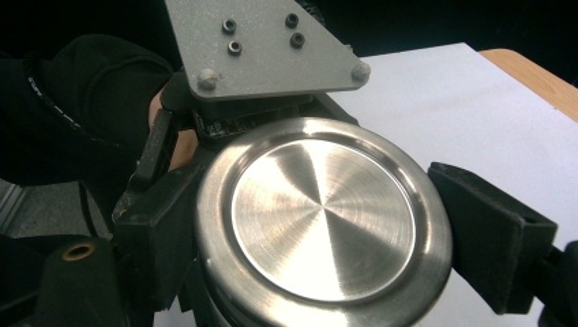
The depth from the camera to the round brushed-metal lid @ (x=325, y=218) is 0.078 m.
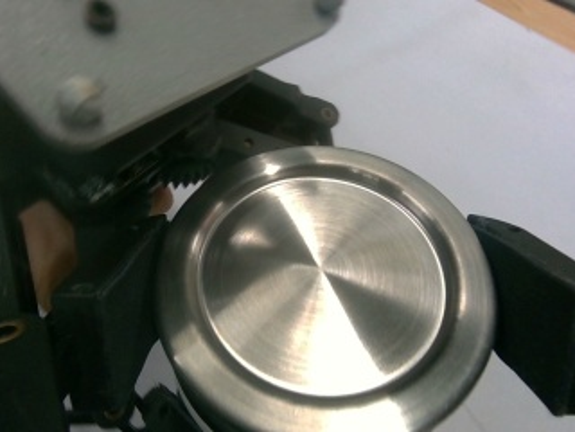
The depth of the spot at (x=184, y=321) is 0.071 m.
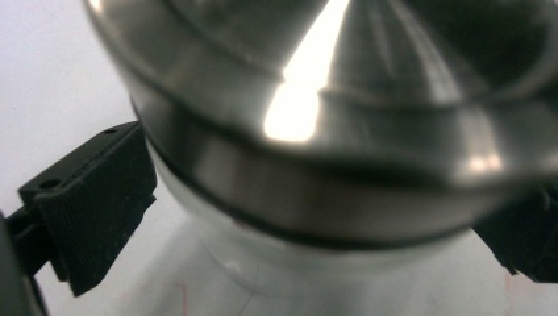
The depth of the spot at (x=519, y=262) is 0.063 m.
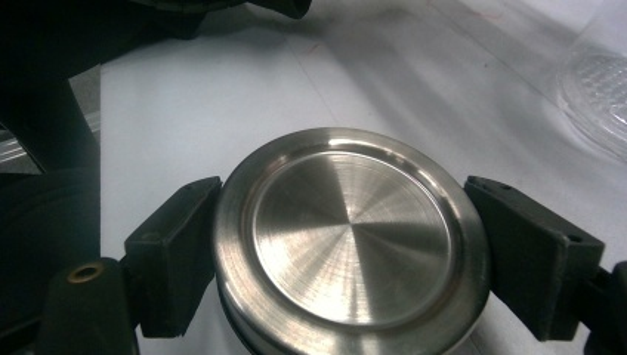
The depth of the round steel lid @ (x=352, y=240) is 0.076 m.
